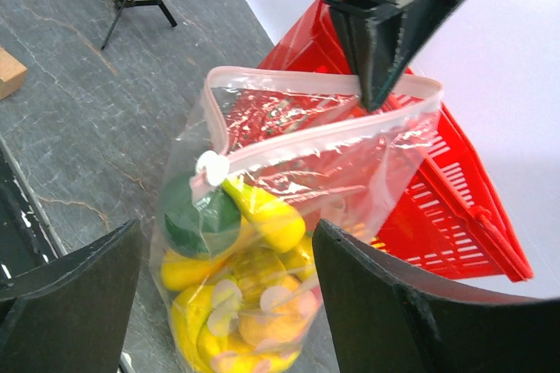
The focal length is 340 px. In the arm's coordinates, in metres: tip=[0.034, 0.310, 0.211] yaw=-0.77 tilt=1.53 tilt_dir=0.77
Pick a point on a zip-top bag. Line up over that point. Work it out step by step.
Zip-top bag: pixel (286, 159)
Going straight down, the gripper lands at: (71, 320)
Offset right in the image: about 0.027 m
Offset up in the image: about 0.043 m
Image right, in the arm's axes = (cos(yaw), sin(yaw)) = (cos(-0.77), sin(-0.77)) = (0.718, -0.696)
Image up, in the arm's axes = (-sin(yaw), cos(yaw)) = (0.696, 0.718)
Move = offset right * image right + offset up * image up = 0.027 * (0.718, -0.696) + 0.043 * (0.696, 0.718) = (0.049, 0.012) m
Target = tip + move = (0.034, 0.310) + (0.049, 0.012) = (0.083, 0.322) m
Distance to move = sqrt(0.049^2 + 0.012^2) = 0.050 m
Lined up before moving (within 0.02 m)? 0.050 >= 0.02, so no
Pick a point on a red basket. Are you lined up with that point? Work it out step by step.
Red basket: pixel (446, 232)
Going straight down, the gripper lands at: (71, 320)
Offset right in the image: about 0.378 m
Offset up in the image: about 0.134 m
Image right, in the arm's axes = (cos(yaw), sin(yaw)) = (cos(-0.77), sin(-0.77)) = (0.718, -0.696)
Image up, in the arm's axes = (-sin(yaw), cos(yaw)) = (0.696, 0.718)
Move = offset right * image right + offset up * image up = 0.378 * (0.718, -0.696) + 0.134 * (0.696, 0.718) = (0.365, -0.167) m
Target = tip + move = (0.034, 0.310) + (0.365, -0.167) = (0.399, 0.143) m
Distance to move = sqrt(0.365^2 + (-0.167)^2) = 0.401 m
Lined up (within 0.02 m)? 0.401 >= 0.02, so no
